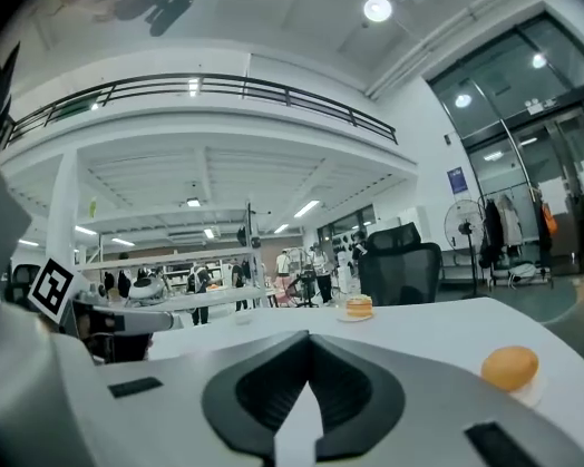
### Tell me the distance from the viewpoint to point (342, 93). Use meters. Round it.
Close to 3.01 m.

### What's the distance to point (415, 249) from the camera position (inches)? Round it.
I'd estimate 31 in.

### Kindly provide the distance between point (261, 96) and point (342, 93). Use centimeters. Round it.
Somewhere around 207 cm.

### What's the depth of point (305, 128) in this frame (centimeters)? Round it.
Close to 200 cm.

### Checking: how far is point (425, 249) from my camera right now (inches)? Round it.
I'd estimate 29 in.

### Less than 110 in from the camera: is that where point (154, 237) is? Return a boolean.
False

